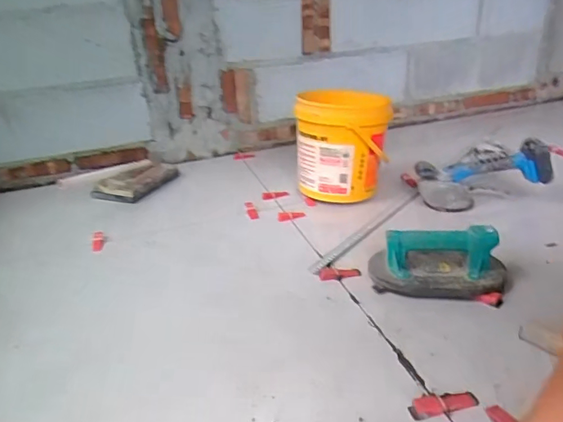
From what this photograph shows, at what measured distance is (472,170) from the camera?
1.072 metres

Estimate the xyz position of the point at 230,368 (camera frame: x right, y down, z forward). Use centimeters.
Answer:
(-7.5, 23.3, 66.5)

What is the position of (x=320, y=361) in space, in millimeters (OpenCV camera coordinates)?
(59, 226, 675)

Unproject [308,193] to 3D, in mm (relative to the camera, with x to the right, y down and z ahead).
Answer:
(69, -46, 1160)

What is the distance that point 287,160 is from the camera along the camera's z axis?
1.504 metres

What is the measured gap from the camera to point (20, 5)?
3.991 ft

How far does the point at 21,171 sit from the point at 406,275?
3.851 feet

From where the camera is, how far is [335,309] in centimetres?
77.8

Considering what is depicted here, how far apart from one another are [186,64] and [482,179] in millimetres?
909

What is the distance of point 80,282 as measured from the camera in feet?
3.005

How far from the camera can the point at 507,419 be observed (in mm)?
548

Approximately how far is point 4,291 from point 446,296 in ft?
2.786

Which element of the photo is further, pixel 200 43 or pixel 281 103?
pixel 281 103

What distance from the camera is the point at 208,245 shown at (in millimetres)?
1047

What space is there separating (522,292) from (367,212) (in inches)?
18.16

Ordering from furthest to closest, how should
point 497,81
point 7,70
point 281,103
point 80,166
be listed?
1. point 497,81
2. point 281,103
3. point 80,166
4. point 7,70

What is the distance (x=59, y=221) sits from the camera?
1.169 m

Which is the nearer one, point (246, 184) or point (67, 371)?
point (67, 371)

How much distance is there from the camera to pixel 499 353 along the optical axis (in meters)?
0.654

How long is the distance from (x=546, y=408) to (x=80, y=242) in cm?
97.3

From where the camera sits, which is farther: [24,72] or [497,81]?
[497,81]

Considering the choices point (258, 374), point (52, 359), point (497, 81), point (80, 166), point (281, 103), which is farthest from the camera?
point (497, 81)

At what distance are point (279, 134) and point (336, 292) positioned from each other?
917 mm
